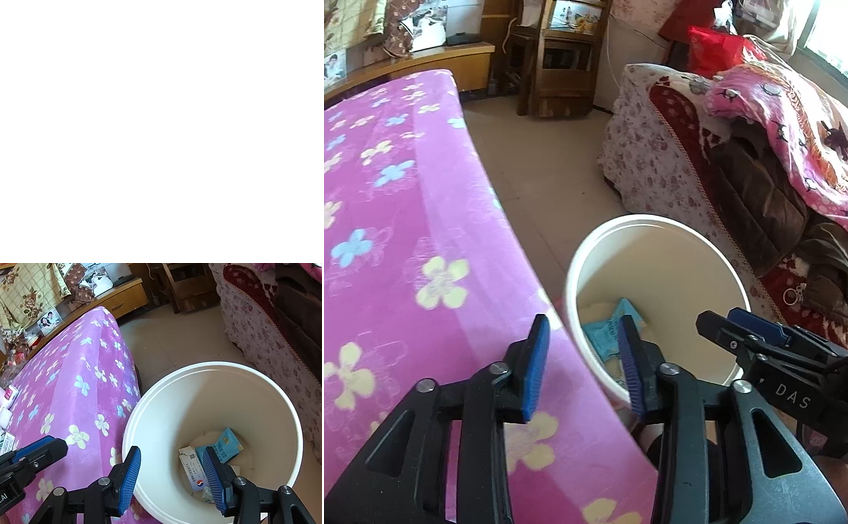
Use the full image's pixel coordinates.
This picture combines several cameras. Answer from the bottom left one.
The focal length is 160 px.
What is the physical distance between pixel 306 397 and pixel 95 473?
20.33 inches

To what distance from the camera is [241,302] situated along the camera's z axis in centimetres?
46.6

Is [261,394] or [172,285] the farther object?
[172,285]

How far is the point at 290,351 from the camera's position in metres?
0.318

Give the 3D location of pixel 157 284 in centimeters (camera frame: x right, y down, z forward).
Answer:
(-5.2, -108.5, 130.4)

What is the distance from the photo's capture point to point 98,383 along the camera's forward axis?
30.8 centimetres

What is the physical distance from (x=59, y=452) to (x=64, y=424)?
0.251 ft

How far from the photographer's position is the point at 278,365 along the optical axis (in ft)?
1.373

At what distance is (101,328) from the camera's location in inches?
18.19

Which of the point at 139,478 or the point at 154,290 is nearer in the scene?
the point at 139,478

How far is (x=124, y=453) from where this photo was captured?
0.724 ft

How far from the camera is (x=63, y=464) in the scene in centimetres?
14.4

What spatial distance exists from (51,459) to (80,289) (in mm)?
1519

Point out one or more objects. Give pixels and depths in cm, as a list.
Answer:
- desk (77,361): 28.5 cm
- bin (294,433): 15.1 cm

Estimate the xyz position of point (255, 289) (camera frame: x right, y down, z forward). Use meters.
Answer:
(0.262, -0.313, 0.331)

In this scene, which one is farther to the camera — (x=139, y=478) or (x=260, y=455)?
(x=260, y=455)

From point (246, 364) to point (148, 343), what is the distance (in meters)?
0.661

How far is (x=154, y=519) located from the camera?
0.231 metres
